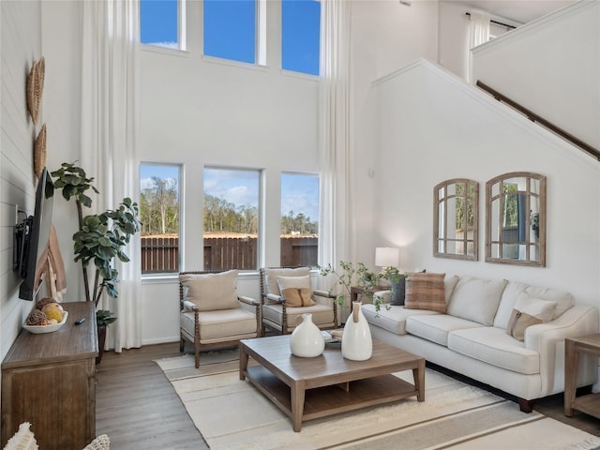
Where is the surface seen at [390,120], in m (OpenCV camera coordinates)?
(1.32, -1.52, 6.37)

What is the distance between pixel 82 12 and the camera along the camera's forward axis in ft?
15.9

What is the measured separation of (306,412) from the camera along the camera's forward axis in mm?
3154

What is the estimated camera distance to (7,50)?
2.33m

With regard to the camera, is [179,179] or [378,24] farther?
[378,24]

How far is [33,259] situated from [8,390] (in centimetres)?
69

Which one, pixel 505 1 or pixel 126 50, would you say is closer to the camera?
pixel 126 50

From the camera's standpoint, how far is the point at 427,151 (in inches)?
224

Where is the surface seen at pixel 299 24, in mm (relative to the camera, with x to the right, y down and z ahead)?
(-7, -2911, 6359)

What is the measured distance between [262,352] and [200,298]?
1.52 metres

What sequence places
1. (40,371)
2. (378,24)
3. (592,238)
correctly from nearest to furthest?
1. (40,371)
2. (592,238)
3. (378,24)

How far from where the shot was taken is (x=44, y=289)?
13.7 feet

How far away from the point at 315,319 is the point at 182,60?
11.7 feet

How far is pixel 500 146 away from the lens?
15.5ft

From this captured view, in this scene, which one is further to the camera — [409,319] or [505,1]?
[505,1]

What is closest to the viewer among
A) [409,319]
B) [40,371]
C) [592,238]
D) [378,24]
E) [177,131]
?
[40,371]

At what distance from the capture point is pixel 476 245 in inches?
197

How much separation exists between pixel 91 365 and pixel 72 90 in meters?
3.61

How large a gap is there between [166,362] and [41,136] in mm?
2505

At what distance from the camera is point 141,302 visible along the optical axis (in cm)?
514

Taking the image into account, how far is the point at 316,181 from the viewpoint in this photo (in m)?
6.49

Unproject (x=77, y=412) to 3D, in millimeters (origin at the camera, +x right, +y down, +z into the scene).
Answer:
(-1196, 1009, 2348)

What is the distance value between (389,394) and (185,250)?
10.3ft
